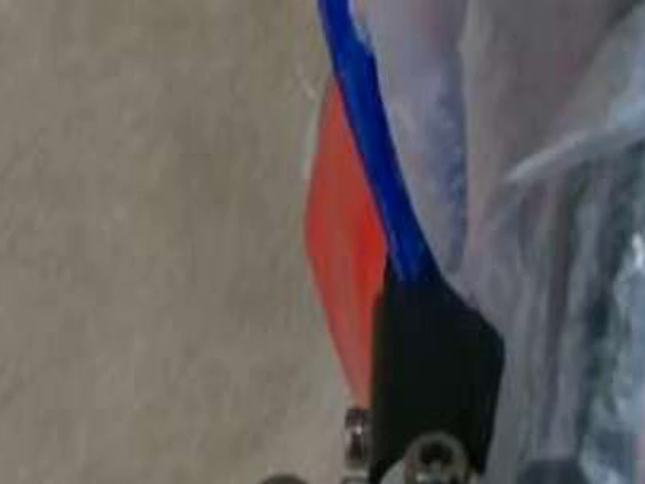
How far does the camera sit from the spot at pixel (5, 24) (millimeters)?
~465 millimeters.
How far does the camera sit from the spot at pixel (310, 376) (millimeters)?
~473 millimeters.
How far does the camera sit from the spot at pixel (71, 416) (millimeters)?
~455 millimeters.
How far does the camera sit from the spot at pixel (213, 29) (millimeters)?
~481 millimeters.
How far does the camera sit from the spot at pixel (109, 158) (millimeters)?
~467 millimeters.
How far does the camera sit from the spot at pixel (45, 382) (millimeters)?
~454 millimeters.
